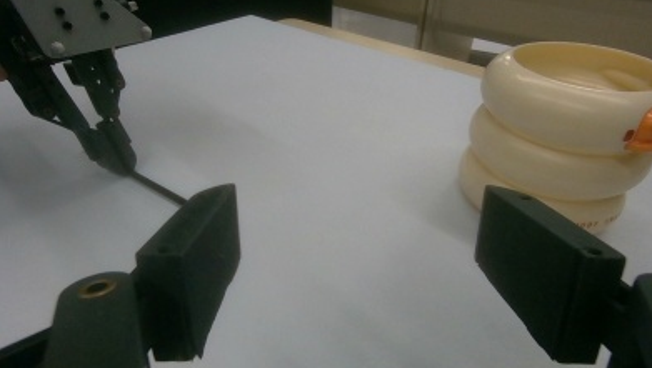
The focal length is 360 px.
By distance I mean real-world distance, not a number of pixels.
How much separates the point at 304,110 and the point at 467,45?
1369 millimetres

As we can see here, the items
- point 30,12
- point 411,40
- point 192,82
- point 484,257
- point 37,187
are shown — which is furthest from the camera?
point 411,40

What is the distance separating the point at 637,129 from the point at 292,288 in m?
0.197

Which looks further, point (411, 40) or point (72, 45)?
point (411, 40)

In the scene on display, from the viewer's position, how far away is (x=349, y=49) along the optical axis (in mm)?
512

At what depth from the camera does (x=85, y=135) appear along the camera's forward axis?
0.859 feet

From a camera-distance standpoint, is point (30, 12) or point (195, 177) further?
point (195, 177)

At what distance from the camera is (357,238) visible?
0.239m

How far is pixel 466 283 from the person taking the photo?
211 mm

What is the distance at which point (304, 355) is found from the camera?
18.0cm

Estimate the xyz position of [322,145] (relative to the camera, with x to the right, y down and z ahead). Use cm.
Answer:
(-0.3, -3.4, 32.4)

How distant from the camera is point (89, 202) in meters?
0.269

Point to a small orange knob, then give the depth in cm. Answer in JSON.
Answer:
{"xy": [649, 130], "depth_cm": 17.7}

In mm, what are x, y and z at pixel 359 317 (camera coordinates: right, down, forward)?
(18, 72, 196)

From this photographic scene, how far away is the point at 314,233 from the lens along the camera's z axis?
0.797 ft

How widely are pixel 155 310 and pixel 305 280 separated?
15.3 cm

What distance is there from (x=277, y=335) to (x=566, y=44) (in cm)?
25.5

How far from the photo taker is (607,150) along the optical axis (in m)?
0.188
